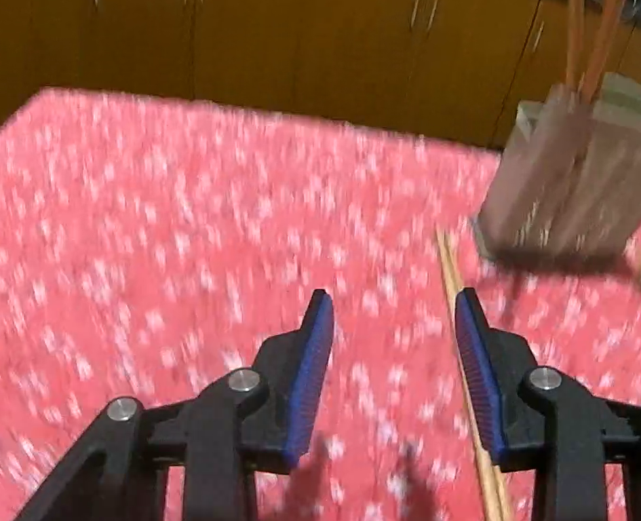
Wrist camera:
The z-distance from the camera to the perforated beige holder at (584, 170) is 22 centimetres.
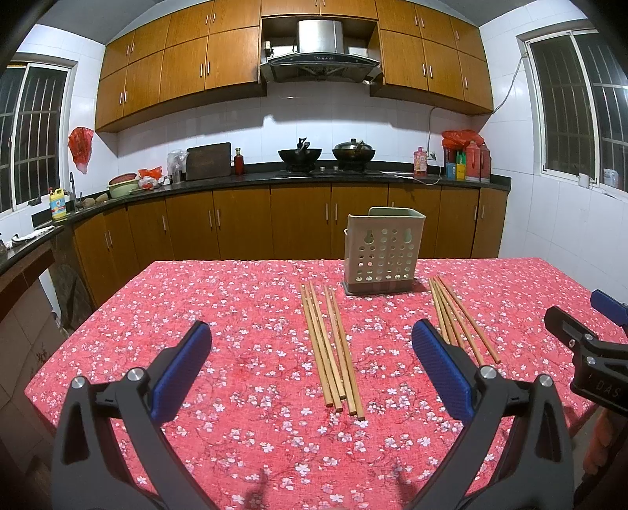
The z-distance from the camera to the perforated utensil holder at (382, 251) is 39 centimetres.
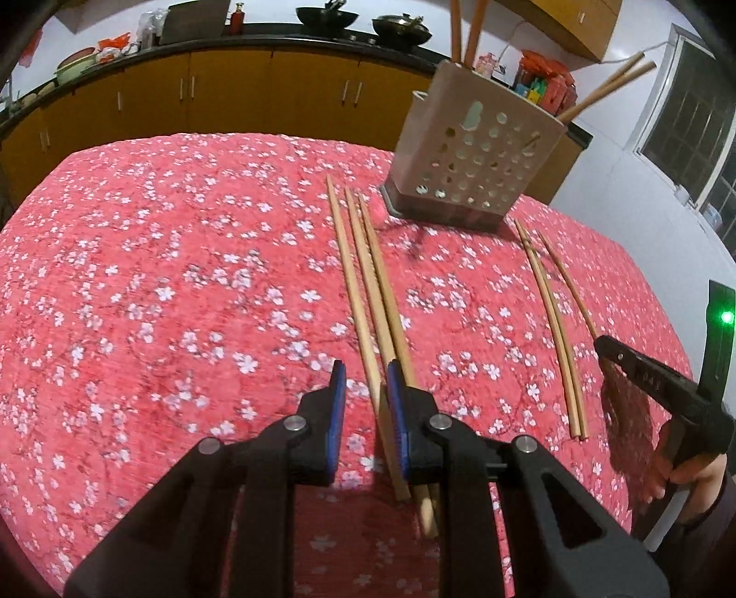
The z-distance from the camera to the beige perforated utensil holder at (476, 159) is 20 centimetres.
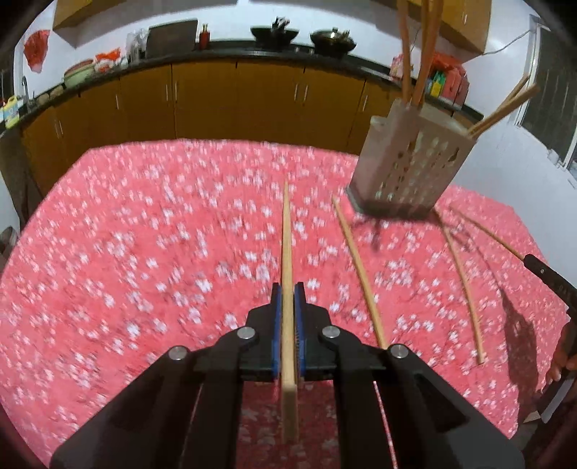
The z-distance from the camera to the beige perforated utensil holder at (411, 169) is 21 centimetres.
